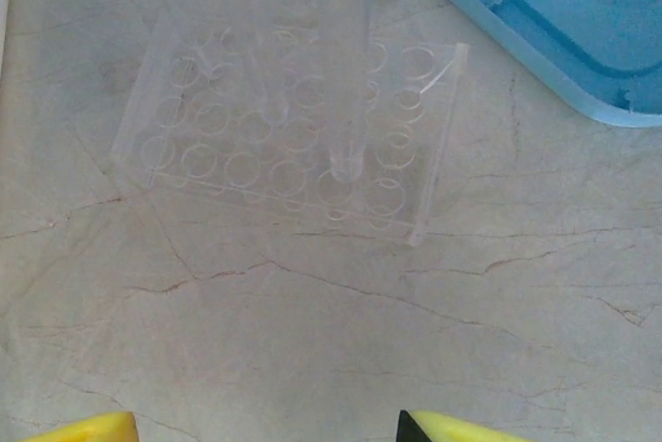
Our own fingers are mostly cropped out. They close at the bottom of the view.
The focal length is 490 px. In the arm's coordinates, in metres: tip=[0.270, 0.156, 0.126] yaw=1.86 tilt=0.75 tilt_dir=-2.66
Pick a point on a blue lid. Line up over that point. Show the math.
Blue lid: pixel (577, 15)
Going straight down, the gripper lands at: (316, 411)
Error right in the image ≈ 0.122 m
Error up in the image ≈ 0.163 m
Image right, in the arm's axes = (cos(yaw), sin(yaw)) = (cos(1.86), sin(1.86)) = (-0.285, 0.958)
Image up, in the arm's axes = (-sin(yaw), cos(yaw)) = (-0.958, -0.285)
Move = error right × image right + error up × image up = 0.122 × (-0.285, 0.958) + 0.163 × (-0.958, -0.285) = (-0.191, 0.070) m
Goal = tip + move = (0.270, 0.156) + (-0.191, 0.070) = (0.079, 0.226) m
Distance to move = √((-0.191)² + 0.070²) = 0.203 m
Lined up already (within 0.02 m)? 0.203 ≥ 0.02, so no
